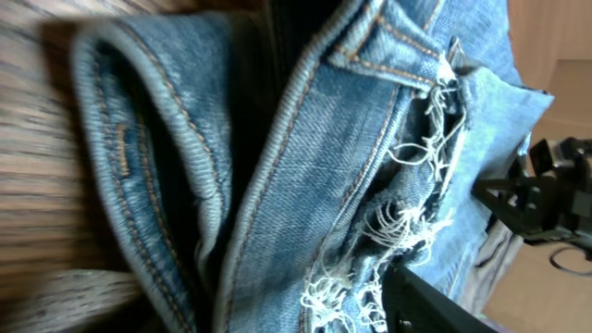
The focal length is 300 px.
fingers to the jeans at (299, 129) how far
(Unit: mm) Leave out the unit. 50
